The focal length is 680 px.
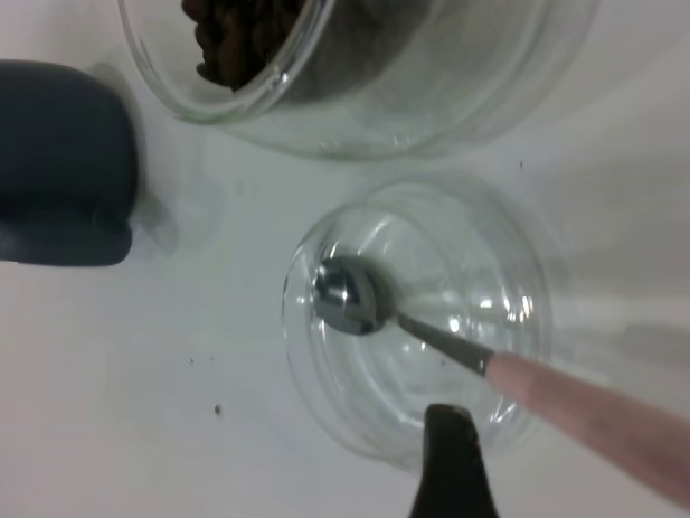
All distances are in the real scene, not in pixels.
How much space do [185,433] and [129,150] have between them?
0.14 metres

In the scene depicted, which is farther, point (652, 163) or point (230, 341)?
point (230, 341)

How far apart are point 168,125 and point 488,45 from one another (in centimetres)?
16.8

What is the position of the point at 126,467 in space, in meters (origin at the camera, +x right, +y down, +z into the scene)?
(-0.114, 0.109, 0.357)

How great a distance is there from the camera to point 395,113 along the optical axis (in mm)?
218

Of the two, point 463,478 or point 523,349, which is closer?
point 463,478

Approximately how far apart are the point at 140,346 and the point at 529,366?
215mm

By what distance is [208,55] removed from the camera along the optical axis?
0.17m

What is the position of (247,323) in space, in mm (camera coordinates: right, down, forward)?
(-40, 27, 279)

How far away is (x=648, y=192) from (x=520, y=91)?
4.4cm

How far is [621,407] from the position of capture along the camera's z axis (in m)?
0.17

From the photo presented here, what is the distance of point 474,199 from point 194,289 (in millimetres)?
151

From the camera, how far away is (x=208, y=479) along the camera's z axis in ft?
1.00

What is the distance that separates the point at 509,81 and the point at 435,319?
74 mm

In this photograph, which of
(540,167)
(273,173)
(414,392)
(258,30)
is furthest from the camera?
(273,173)

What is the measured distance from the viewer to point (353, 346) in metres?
0.24

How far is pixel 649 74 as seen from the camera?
16.5 cm

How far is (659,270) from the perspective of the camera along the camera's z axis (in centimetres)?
16.6

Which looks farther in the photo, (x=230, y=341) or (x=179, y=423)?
(x=179, y=423)

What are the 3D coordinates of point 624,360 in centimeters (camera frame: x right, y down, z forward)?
(7.0, 2.6, 17.3)

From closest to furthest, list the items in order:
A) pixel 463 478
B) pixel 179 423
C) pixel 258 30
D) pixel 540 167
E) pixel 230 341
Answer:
1. pixel 463 478
2. pixel 258 30
3. pixel 540 167
4. pixel 230 341
5. pixel 179 423

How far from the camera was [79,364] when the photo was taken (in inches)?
15.30

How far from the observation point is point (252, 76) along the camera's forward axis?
0.16 metres
